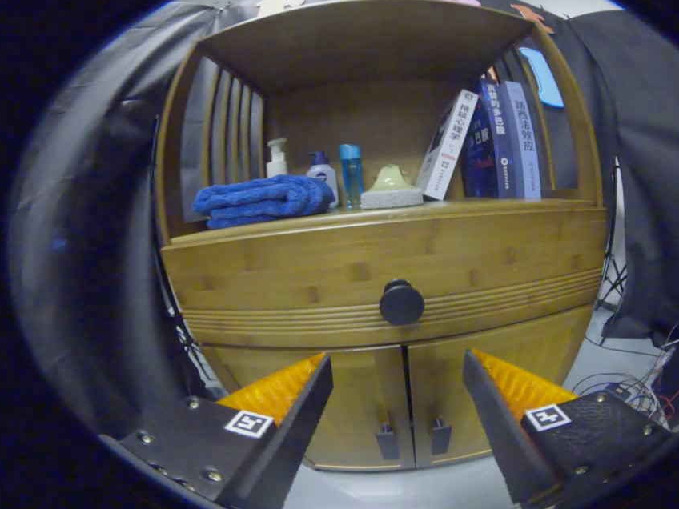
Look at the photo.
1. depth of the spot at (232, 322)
27.6 cm
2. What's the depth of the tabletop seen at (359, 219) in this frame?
24.1 cm
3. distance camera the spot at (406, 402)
28.5 cm
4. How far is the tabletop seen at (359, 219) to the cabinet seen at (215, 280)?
17.1 cm
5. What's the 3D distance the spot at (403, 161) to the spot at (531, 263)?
42.9 cm
